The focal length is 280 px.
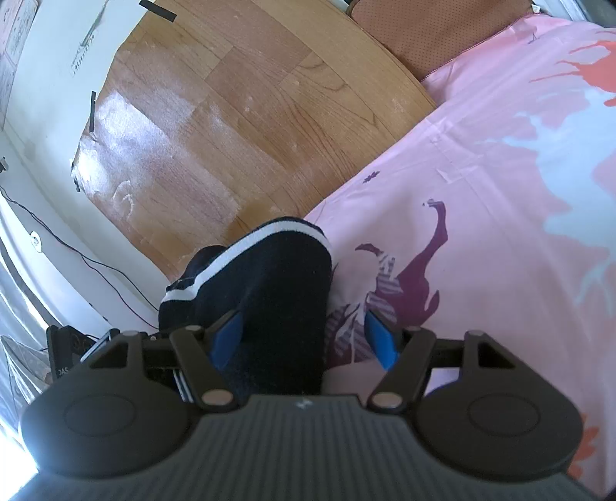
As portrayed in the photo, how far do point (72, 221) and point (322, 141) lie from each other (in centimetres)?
81.3

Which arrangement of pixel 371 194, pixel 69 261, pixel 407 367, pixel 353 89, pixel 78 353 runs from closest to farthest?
pixel 407 367, pixel 78 353, pixel 371 194, pixel 353 89, pixel 69 261

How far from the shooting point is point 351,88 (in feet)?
1.326

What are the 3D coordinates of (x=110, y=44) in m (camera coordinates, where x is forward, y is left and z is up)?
(0.407, 0.428, 0.453)

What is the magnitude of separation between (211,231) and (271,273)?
0.495 m

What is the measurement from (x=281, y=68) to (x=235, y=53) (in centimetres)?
9.1

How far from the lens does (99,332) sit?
0.698 meters

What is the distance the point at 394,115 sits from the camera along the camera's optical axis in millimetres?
404

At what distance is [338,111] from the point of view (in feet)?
1.413

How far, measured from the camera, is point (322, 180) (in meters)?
0.502

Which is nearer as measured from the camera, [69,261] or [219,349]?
[219,349]

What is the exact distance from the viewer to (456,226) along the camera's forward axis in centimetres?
16.0

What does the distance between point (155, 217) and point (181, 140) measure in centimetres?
21.6

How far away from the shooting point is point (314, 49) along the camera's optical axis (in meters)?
0.382

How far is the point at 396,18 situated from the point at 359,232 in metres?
0.363

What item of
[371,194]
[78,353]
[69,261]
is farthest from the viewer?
[69,261]

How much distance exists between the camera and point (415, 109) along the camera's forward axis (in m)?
0.384

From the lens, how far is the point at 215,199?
0.574m

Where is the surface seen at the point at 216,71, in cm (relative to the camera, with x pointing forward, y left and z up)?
(42.9, 15.1, 31.6)

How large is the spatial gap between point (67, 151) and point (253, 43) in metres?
0.612

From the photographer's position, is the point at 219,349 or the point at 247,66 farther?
the point at 247,66

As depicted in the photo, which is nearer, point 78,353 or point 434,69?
point 78,353

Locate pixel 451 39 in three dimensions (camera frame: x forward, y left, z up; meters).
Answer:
(0.315, -0.246, 0.330)
